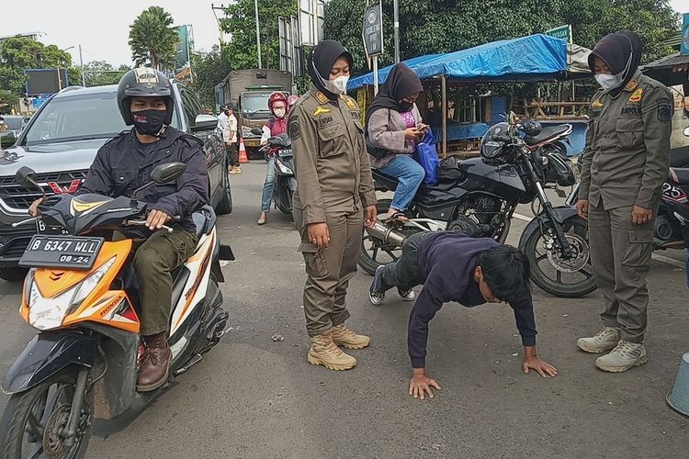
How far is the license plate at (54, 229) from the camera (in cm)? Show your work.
Edges: (36, 226), (68, 233)
True size ~ 16.3 cm
Size in the image = sqrt((68 - 36)**2 + (233 - 226)**2) = 33 px
Focal length ~ 560 px
Distance from the camera = focal length * true size / size in the image = 560 * 16.3 / 33 = 276.6 cm
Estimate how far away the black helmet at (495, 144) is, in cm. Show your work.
Edges: (508, 123), (484, 159)
True size ~ 36.7 cm
Size in the image = sqrt((508 - 484)**2 + (159 - 123)**2) = 43 px
Distance from the camera = focal length * true size / size in the image = 560 * 36.7 / 43 = 478.0 cm
